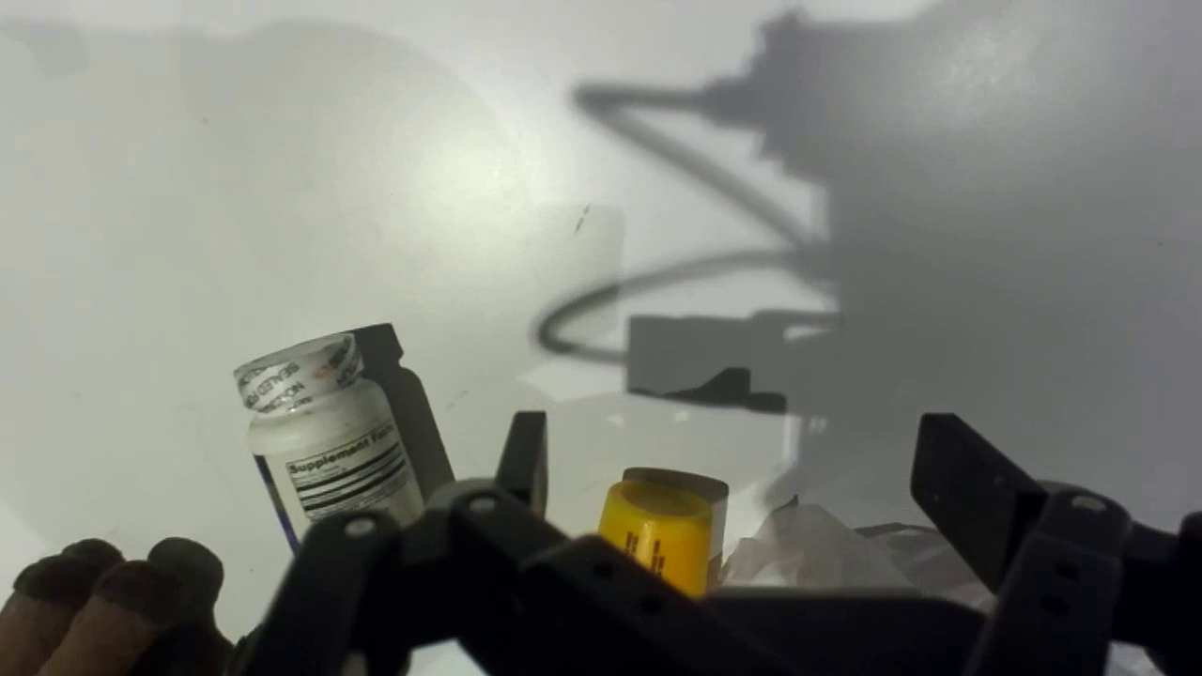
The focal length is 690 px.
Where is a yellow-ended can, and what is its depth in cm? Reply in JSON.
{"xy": [657, 517], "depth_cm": 22.5}
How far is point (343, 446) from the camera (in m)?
0.22
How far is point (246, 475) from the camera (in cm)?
27.6
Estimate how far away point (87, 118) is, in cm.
24.4
